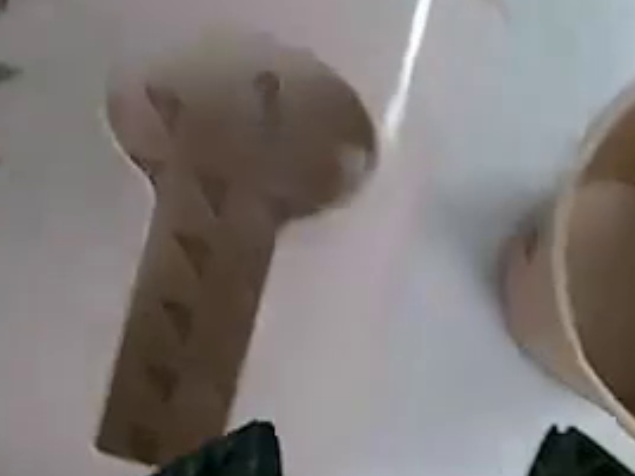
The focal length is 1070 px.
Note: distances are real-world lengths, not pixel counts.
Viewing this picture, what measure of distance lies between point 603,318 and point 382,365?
0.183 feet

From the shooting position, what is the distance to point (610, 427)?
0.884 ft

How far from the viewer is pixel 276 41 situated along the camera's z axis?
207mm

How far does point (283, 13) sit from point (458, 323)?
0.098 m

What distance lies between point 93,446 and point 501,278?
0.116m

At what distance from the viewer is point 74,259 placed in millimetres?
199

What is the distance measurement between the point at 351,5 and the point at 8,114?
0.068m

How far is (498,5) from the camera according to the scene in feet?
0.821

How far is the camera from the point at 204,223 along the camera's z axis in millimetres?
211

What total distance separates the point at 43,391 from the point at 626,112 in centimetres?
12.1

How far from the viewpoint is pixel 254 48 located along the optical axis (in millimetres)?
208

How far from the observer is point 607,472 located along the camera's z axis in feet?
0.399

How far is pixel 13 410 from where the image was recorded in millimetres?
195

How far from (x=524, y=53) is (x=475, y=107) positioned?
0.061 feet

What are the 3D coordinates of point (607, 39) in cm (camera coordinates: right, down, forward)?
(7.3, -5.0, 27.3)

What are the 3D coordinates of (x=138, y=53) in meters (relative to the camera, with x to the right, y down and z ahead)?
(-0.034, -0.035, 0.204)

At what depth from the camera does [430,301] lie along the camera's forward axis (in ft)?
0.877

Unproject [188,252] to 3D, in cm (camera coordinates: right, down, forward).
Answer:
(-2.5, 0.3, 21.0)
